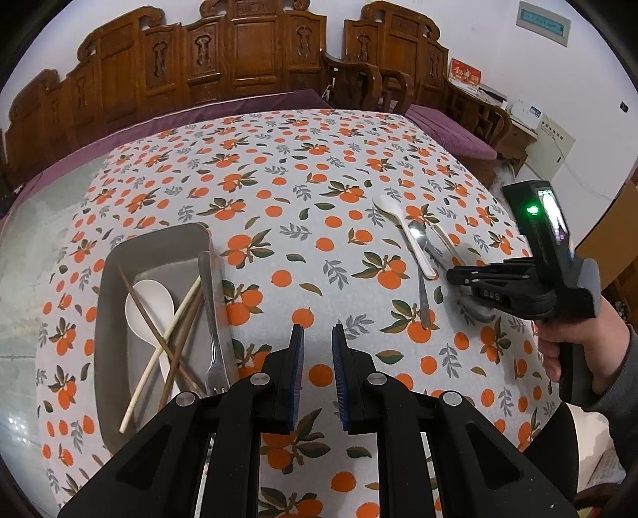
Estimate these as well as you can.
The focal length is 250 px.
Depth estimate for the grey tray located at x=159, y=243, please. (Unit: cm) 21.6 centimeters
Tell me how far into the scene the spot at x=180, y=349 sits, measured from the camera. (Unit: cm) 17.9 centimeters
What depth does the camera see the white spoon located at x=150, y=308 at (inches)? 7.5 inches
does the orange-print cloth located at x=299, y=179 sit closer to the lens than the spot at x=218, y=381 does no
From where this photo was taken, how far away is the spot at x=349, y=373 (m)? 0.087 meters
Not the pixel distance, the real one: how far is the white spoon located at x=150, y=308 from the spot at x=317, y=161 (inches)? 13.3 inches
